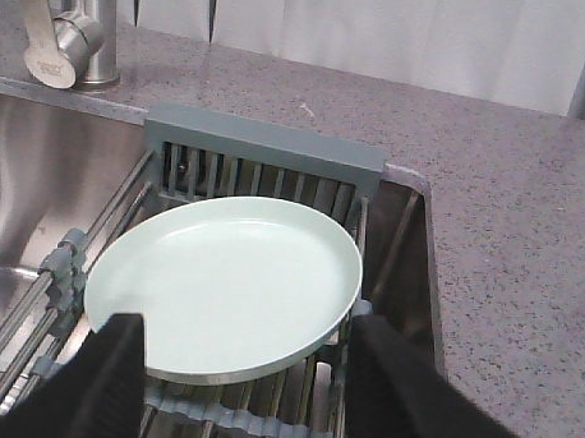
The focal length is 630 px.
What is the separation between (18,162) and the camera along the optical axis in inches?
21.28

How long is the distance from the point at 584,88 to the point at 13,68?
54.2 cm

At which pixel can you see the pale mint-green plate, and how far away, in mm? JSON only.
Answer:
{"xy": [227, 281], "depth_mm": 439}

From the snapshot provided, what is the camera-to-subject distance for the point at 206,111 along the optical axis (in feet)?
1.716

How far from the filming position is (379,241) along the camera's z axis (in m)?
0.530

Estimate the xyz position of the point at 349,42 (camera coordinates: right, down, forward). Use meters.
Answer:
(0.058, -0.180, 0.643)

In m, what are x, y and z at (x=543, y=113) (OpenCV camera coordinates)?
(0.249, -0.106, 0.648)

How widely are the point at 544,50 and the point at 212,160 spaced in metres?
0.343

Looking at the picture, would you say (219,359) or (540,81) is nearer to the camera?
(219,359)

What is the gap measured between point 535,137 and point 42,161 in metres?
0.445

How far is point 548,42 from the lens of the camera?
0.614 m

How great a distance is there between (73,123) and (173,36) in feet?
0.619

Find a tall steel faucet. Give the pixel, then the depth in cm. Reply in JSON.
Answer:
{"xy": [79, 12], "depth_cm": 48.6}

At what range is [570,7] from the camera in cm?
59.2

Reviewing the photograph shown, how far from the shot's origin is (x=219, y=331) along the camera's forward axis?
1.301 ft

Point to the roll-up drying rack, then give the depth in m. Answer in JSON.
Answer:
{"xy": [252, 420], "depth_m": 0.372}

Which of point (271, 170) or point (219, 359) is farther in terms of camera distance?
point (271, 170)

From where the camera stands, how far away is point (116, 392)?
0.102m

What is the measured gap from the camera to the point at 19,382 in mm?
359

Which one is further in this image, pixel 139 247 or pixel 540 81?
pixel 540 81
